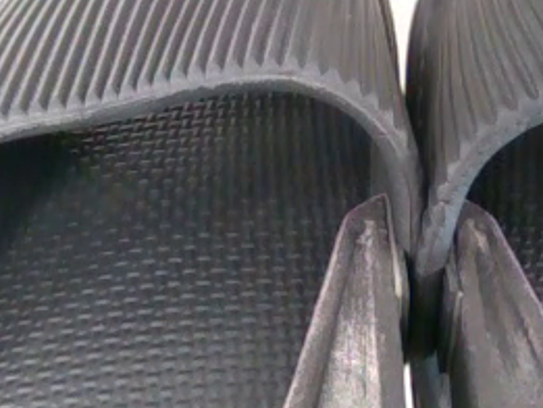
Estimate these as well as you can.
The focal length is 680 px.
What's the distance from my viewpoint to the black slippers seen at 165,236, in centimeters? ~13.7 cm
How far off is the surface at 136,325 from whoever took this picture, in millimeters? ~129 mm
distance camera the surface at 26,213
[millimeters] ~140 mm
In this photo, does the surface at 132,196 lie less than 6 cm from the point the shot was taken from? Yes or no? No
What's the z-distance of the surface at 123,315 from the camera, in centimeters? ~13.0 cm
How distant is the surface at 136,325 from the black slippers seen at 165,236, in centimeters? ~1.8 cm
